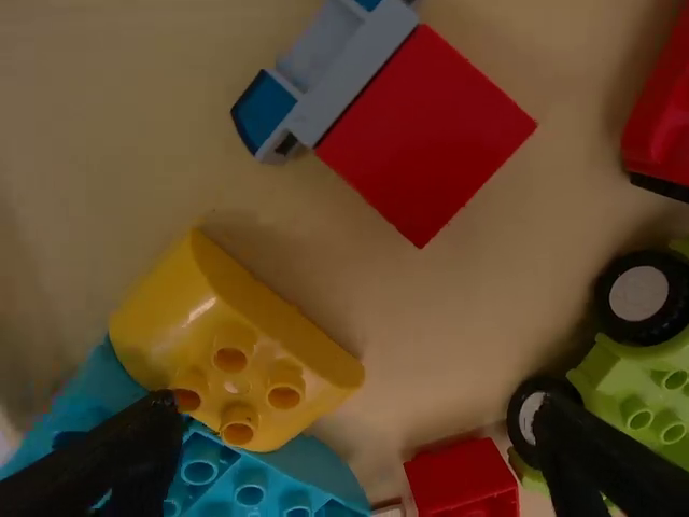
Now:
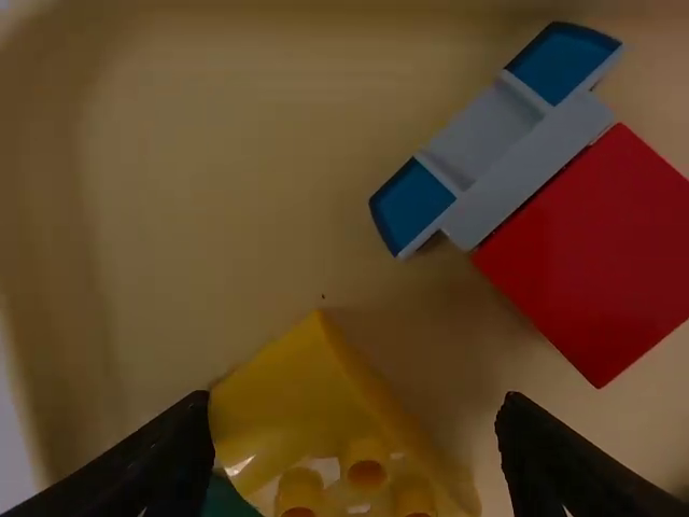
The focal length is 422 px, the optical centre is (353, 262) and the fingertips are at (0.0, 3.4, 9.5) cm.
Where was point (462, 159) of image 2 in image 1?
[308, 69]
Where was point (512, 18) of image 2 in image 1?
out of view
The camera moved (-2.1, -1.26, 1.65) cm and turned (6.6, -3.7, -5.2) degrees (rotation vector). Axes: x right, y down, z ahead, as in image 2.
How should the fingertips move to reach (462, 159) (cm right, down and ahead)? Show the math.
Match in image 1: (308, 69)
Lens distortion: small
Corrected for the turn = (308, 69) rotated by (-6.6, 3.7, 5.2) degrees = (351, 124)
Shift in x = 351 − 462 = -111 px
Pixels from centre = 351 − 353 = -2 px
Depth = (focal length × move right − pixels from centre × move ahead) ÷ shift = (422 × (-2.1) − (-2) × 1.65) ÷ (-111) = (-886.2 − (-3.3)) ÷ (-111) = -882.9 ÷ (-111) = 8.0 cm
Right of the camera = (x − centre x) × depth ÷ focal length = (462 − 353) × 8.0 ÷ 422 = 2.1 cm
Down from the camera = (y − centre y) × depth ÷ focal length = (159 − 262) × 8.0 ÷ 422 = -2.0 cm
From the fingertips = (right, down, depth) − fingertips = (2.1, -2.0, 8.0) − (0.0, 3.4, 9.5) = (2.1, -5.4, -1.5) cm
Between the fingers? no
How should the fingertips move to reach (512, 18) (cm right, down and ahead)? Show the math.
Match in image 1: out of view, so can't triangulate
Depth ≈ 8.1 cm
Right of the camera = (x − centre x) × depth ÷ focal length = (512 − 353) × 8.1 ÷ 422 = 3.1 cm
Down from the camera = (y − centre y) × depth ÷ focal length = (18 − 262) × 8.1 ÷ 422 = -4.7 cm
From the fingertips = (right, down, depth) − fingertips = (3.1, -4.7, 8.1) − (0.0, 3.4, 9.5) = (3.1, -8.1, -1.4) cm
Between the fingers? no
